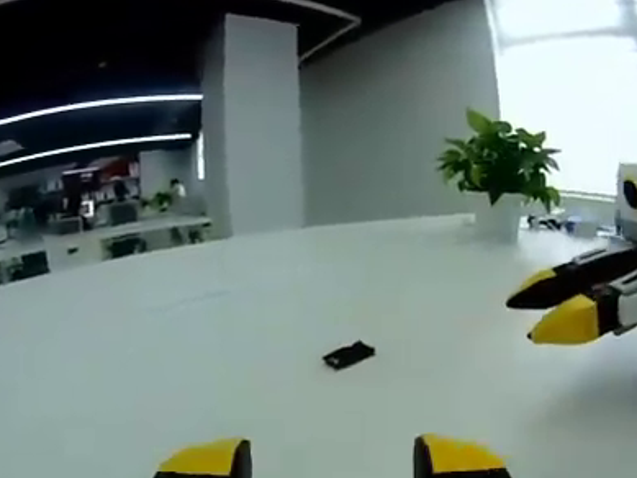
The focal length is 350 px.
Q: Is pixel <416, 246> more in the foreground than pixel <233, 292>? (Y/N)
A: N.
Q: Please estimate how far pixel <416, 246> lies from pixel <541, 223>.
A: 73.9 centimetres.
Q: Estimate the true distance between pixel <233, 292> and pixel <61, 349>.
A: 25.5 centimetres.
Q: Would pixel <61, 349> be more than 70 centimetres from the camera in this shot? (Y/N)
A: N.
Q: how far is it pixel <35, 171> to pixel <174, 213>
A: 238.5 centimetres.
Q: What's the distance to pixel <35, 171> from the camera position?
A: 375.5 centimetres.
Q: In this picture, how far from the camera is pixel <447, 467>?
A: 8.0 centimetres.
